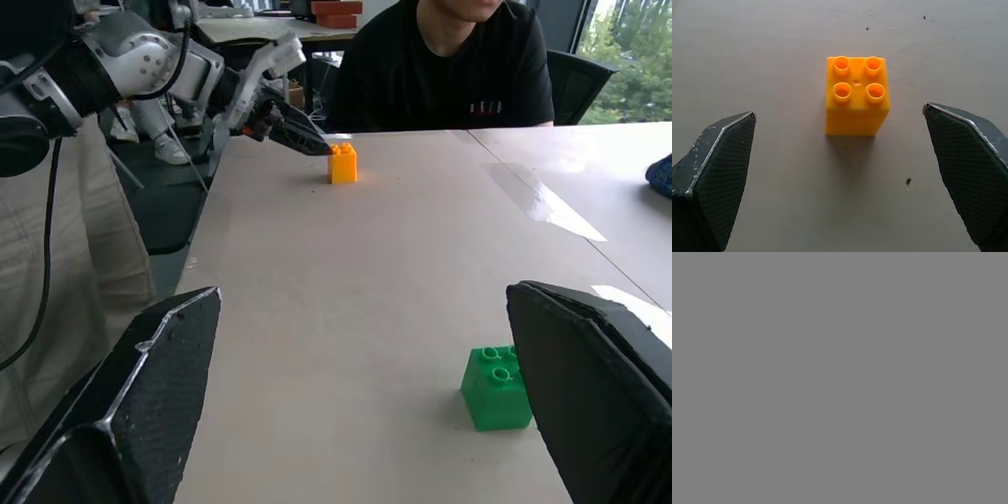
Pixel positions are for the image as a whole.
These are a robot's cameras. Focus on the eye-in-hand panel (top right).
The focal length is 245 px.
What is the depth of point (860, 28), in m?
0.201
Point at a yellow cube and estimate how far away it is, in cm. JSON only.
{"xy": [857, 96], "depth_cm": 12.5}
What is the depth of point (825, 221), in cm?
13.1
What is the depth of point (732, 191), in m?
0.073
